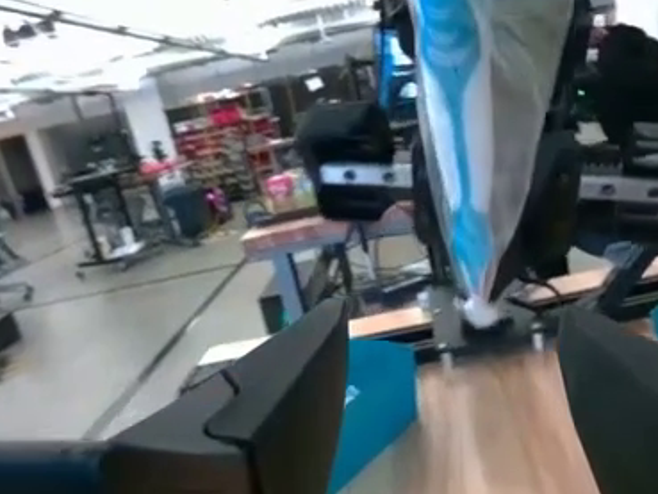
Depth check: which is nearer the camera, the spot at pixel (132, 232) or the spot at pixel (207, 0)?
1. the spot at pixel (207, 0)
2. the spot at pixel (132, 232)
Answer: 1
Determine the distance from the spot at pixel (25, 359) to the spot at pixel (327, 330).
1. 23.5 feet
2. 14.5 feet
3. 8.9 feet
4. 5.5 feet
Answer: 2
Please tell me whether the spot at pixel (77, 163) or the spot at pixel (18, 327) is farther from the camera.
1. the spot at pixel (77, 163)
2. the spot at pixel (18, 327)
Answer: 1
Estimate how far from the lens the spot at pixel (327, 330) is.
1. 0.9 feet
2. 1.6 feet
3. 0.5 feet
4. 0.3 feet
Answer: 4
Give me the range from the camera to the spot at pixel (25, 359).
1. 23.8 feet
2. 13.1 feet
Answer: 2
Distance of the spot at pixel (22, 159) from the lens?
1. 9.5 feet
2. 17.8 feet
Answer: 2
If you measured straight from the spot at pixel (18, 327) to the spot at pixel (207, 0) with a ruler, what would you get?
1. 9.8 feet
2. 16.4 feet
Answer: 1
